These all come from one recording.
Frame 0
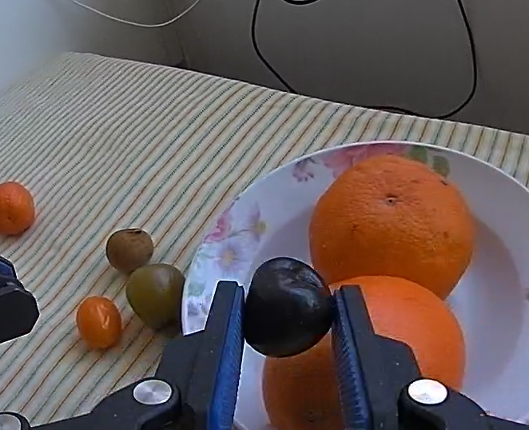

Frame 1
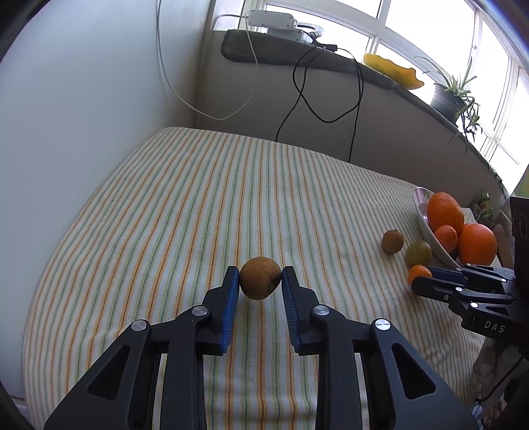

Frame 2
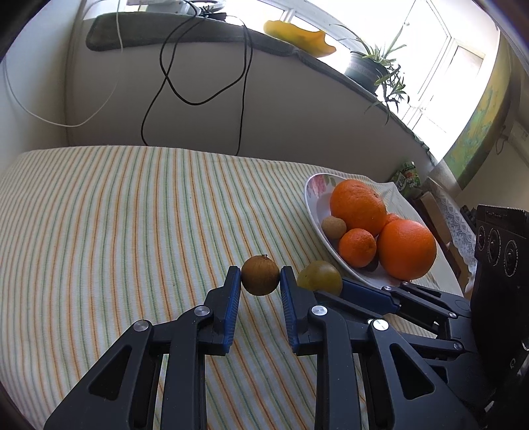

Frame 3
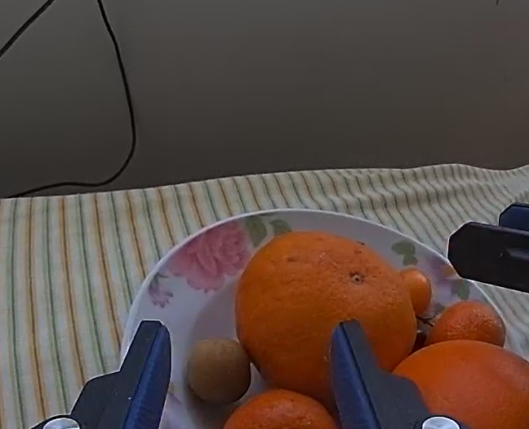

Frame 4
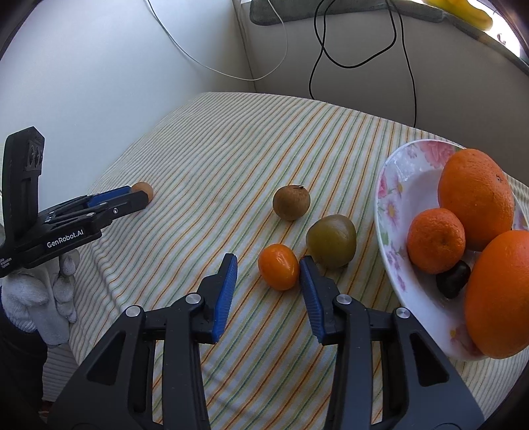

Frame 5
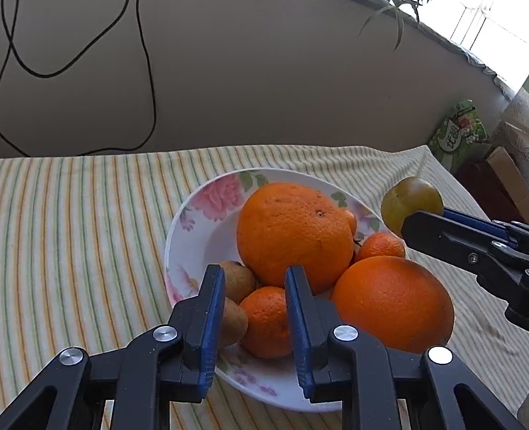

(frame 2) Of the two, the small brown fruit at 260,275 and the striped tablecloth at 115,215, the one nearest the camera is the small brown fruit.
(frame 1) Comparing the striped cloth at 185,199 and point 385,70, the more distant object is point 385,70.
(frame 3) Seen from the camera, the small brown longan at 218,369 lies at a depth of 17.9 cm.
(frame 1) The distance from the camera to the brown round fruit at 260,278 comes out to 11.1 cm.
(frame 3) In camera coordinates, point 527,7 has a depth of 53.7 cm.
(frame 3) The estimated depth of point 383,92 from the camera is 55.4 cm.
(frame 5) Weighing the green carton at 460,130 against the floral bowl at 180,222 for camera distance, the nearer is the floral bowl.
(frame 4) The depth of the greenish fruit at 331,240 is 10.8 cm.
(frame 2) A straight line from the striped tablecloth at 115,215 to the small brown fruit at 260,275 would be 12.9 cm long.
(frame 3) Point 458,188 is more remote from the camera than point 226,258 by 12.5 cm.
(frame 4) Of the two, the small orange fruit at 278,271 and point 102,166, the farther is point 102,166.
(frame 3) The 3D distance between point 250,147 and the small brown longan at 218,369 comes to 38.9 cm.
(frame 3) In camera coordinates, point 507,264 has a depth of 14.3 cm.
